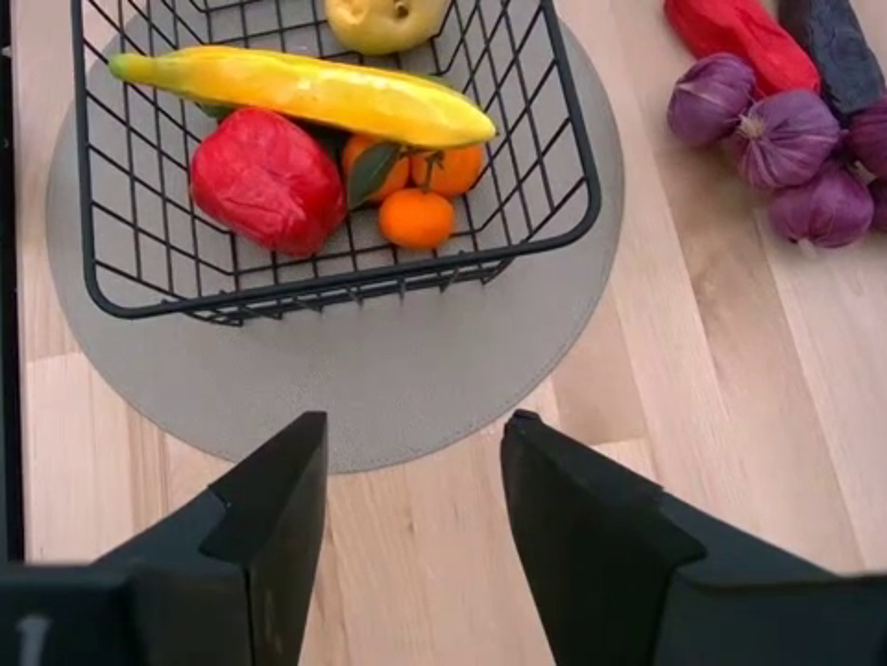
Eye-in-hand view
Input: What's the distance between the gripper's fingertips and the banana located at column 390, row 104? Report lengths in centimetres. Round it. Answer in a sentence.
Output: The separation between the fingertips and the banana measures 24 cm.
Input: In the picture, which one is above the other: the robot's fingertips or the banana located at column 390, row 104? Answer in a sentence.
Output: The banana located at column 390, row 104 appears above the robot's fingertips in the picture.
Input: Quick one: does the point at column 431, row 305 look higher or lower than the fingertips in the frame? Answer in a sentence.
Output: In the frame, the point at column 431, row 305 appears higher than the fingertips.
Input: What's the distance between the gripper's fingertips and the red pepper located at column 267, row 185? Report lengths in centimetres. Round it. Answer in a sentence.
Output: The separation between the fingertips and the red pepper located at column 267, row 185 measures 24 cm.
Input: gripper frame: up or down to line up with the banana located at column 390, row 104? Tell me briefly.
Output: The gripper should go up.
